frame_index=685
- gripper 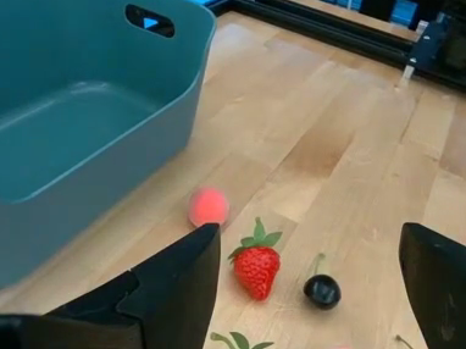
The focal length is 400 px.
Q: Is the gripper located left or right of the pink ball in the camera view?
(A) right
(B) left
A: A
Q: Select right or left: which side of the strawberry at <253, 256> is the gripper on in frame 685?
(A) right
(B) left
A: A
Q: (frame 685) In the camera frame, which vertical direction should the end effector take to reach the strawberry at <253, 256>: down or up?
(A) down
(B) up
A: A
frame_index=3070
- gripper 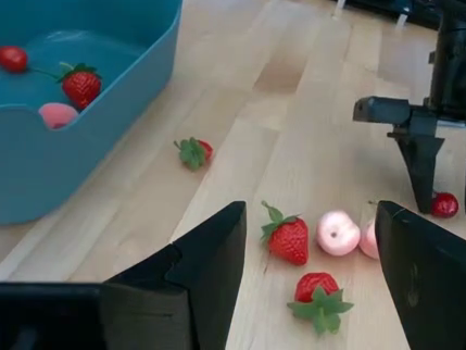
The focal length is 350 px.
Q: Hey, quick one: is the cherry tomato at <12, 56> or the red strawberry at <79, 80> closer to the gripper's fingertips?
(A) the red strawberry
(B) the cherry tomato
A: A
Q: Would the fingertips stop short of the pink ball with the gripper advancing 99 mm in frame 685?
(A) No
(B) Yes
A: B
